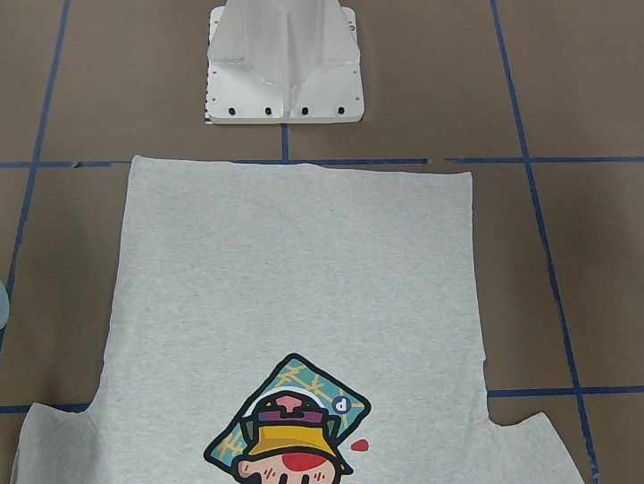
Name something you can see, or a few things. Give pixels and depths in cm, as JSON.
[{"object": "grey cartoon print t-shirt", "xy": [288, 428], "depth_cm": 81.5}]
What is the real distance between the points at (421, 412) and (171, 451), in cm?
33.3
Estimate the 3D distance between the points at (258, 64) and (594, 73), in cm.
60.7
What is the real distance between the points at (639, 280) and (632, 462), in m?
0.282
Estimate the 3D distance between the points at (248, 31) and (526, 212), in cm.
52.7
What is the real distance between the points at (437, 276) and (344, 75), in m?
0.411
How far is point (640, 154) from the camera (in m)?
1.041
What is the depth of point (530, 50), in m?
1.130
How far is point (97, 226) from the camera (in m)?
0.933
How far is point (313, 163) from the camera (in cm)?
100.5
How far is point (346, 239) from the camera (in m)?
0.940
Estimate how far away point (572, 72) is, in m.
1.121
